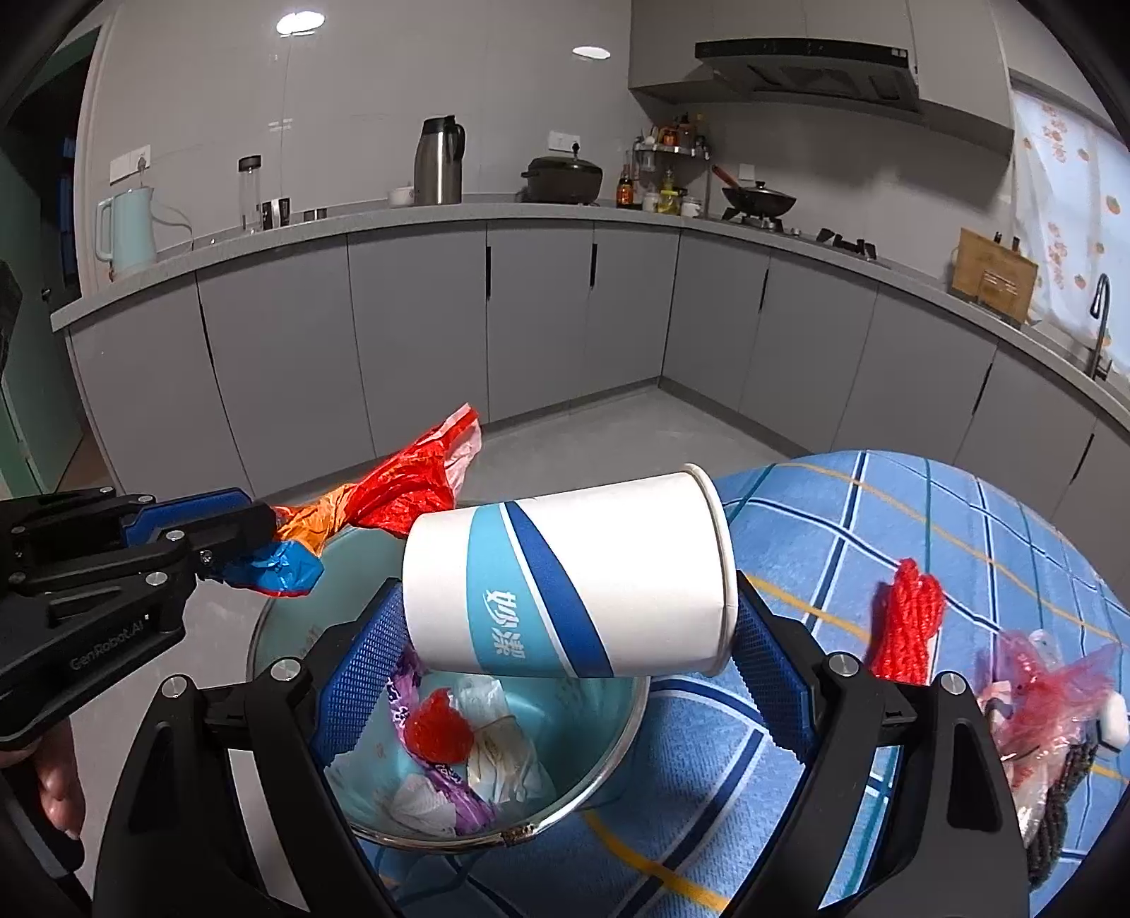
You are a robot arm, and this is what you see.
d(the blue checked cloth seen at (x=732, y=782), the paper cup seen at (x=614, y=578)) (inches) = 4
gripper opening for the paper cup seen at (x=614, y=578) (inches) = 2
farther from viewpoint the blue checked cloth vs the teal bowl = teal bowl
